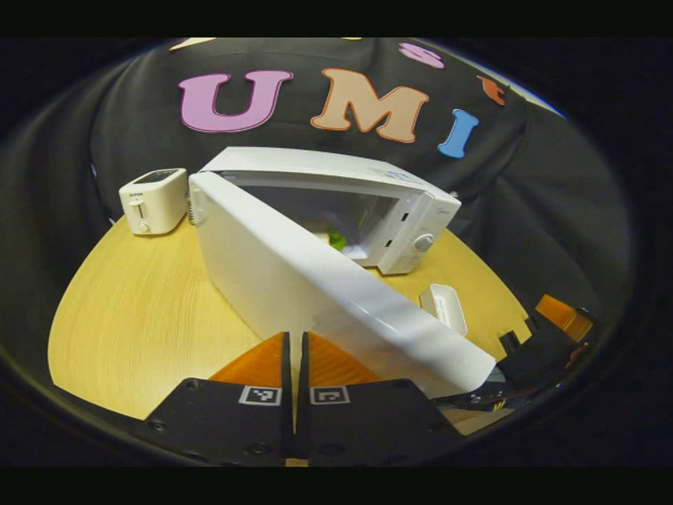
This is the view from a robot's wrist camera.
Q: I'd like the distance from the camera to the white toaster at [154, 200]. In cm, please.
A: 36.1 cm
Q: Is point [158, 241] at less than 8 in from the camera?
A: nope
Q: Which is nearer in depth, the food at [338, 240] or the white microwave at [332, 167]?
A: the white microwave
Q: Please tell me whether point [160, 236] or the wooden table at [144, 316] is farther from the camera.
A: point [160, 236]
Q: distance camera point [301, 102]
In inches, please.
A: 19.1 in
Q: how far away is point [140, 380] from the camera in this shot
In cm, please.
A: 16.7 cm
